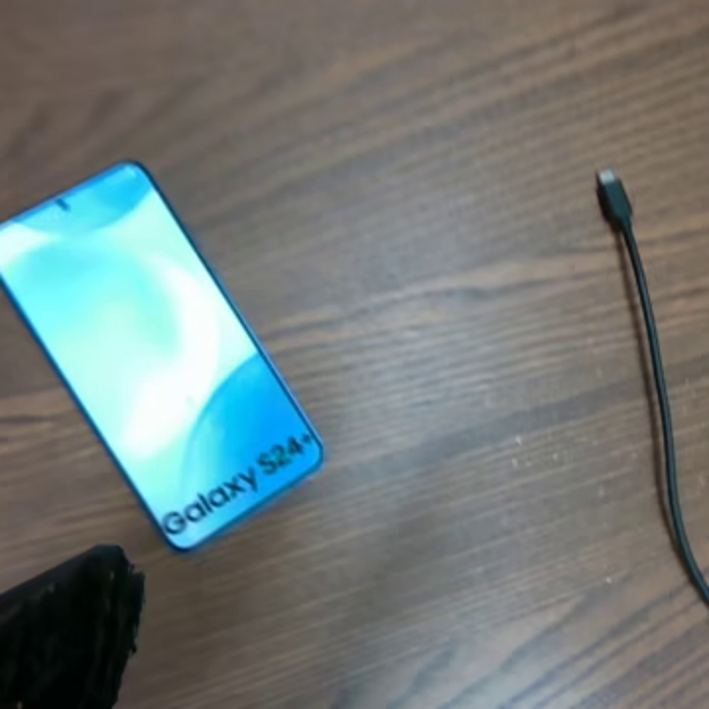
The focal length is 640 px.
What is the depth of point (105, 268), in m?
0.270
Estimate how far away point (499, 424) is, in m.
0.305
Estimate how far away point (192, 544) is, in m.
0.265
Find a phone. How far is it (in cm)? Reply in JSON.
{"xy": [184, 396], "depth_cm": 27.0}
